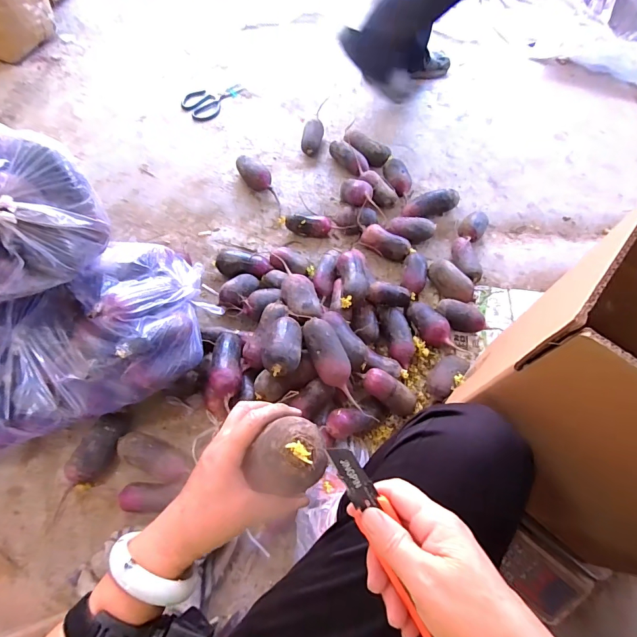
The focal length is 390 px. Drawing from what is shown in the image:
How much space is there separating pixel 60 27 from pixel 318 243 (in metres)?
1.206

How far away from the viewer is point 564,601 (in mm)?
602

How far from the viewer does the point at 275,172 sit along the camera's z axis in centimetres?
104.3

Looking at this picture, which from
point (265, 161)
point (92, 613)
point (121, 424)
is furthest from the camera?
point (265, 161)

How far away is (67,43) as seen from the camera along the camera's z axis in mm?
1268

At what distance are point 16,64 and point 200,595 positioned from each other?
1.568m

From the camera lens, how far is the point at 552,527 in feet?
1.947

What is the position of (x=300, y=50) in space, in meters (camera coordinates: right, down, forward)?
(-0.060, -0.882, 1.278)

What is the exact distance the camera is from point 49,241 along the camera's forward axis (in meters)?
0.525

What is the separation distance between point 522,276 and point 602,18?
120.5 centimetres

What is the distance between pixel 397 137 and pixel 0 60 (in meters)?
1.244

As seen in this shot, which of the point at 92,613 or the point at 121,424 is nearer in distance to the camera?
the point at 92,613

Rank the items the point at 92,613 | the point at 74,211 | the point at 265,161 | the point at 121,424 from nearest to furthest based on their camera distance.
the point at 92,613 < the point at 74,211 < the point at 121,424 < the point at 265,161

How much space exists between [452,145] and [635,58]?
68.2cm

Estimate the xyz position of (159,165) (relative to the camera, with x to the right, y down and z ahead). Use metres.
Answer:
(-0.429, -0.413, 1.046)

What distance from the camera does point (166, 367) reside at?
647 mm

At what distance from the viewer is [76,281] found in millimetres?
628

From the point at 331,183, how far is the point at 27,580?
1.025 metres

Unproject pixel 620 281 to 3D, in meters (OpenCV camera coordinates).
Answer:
(0.341, -0.041, 0.438)

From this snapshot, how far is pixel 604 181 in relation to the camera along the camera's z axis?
103.9cm

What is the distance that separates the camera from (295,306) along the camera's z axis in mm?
749

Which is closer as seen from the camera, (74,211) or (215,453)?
(215,453)
